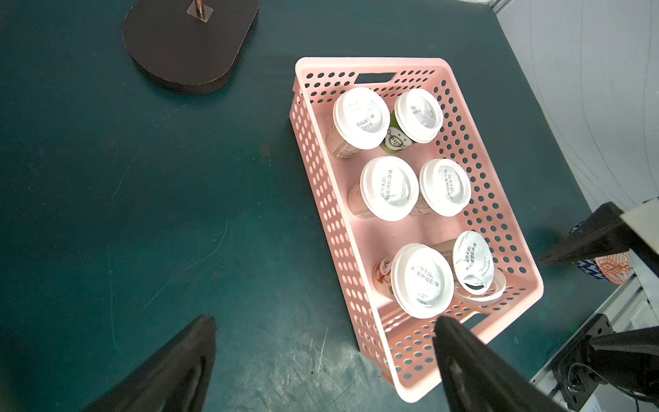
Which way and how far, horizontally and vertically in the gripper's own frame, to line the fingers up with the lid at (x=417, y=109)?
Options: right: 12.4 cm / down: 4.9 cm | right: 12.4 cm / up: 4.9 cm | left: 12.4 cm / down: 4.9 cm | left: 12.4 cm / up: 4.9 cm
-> right: 12.4 cm / up: 4.9 cm
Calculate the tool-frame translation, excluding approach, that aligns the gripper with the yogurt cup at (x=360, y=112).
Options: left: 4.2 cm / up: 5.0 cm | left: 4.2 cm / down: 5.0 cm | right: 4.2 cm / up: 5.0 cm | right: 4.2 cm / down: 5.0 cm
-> right: 4.2 cm / up: 5.0 cm
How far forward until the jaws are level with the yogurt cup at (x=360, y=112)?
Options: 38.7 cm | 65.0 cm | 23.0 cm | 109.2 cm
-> 23.0 cm
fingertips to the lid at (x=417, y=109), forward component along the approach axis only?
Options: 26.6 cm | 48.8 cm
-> 26.6 cm
